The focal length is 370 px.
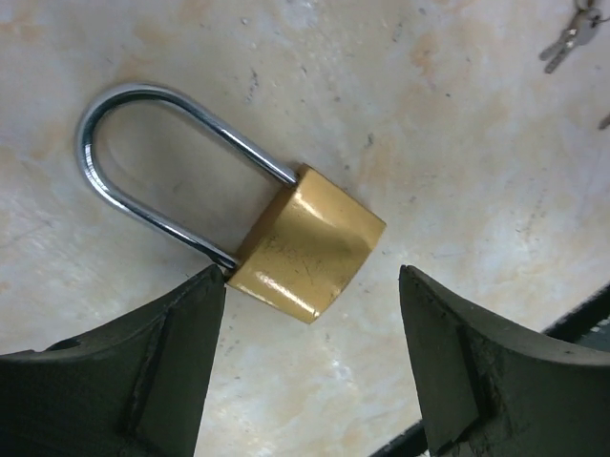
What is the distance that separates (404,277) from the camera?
141 millimetres

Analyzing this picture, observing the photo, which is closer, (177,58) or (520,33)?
(177,58)

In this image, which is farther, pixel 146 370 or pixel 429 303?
pixel 429 303

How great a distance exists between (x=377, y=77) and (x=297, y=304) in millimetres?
97

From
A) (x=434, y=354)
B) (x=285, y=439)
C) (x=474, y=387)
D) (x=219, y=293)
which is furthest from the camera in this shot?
(x=285, y=439)

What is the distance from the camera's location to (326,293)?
0.16m

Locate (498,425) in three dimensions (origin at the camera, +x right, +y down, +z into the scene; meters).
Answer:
(0.036, 0.037, 0.069)

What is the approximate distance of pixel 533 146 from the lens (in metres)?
0.19

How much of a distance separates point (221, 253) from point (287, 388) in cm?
8.8

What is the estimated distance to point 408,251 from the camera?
0.611 feet

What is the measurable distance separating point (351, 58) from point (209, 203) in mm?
78

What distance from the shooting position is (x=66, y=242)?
0.437 ft

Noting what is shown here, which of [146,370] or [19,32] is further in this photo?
[19,32]

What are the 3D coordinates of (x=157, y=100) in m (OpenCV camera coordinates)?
(-0.050, -0.043, 0.126)

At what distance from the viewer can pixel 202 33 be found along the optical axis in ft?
0.40

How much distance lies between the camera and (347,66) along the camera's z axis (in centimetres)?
14.2

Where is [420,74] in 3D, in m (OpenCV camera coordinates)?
(0.048, -0.064, 0.153)

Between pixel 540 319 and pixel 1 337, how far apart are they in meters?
0.29

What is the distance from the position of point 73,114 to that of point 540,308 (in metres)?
0.28

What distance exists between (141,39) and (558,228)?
234 mm

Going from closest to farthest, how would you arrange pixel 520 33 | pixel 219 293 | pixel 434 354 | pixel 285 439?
1. pixel 434 354
2. pixel 219 293
3. pixel 520 33
4. pixel 285 439

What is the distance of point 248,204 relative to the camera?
0.492 feet

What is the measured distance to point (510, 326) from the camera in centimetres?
8.7
